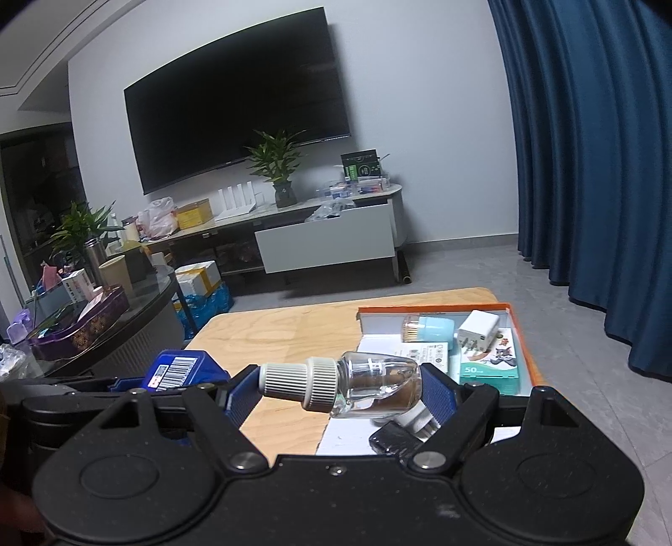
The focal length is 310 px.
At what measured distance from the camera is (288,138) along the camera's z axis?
1.33m

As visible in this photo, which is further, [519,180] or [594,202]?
[519,180]

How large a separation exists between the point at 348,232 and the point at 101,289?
3.122 ft

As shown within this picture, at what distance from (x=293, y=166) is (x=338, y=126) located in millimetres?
321

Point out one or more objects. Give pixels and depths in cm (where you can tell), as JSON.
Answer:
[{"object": "blue-capped toothpick jar", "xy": [429, 328], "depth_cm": 39.4}, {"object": "clear bottle", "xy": [378, 384]}, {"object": "teal box", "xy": [487, 370], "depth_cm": 31.4}, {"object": "white charger", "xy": [479, 334], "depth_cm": 33.6}, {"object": "round glass table", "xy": [139, 303]}]

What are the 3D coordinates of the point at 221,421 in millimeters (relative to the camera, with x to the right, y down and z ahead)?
(-30, 32, 72)

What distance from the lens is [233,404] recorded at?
95mm

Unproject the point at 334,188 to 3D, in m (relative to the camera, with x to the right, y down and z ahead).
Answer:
(-0.017, -0.500, 1.402)

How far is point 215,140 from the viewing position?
1.51 meters

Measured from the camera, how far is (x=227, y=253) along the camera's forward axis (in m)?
1.56

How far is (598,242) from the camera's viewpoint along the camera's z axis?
2.794ft

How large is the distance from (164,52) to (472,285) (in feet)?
7.41

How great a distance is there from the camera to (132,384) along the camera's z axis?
7.09 inches

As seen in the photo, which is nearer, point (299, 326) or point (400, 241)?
point (299, 326)

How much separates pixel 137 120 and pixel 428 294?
2.04m

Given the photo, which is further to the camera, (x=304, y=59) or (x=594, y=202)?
(x=304, y=59)

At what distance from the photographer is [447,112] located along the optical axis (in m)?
1.35

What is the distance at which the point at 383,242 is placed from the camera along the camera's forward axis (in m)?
1.29
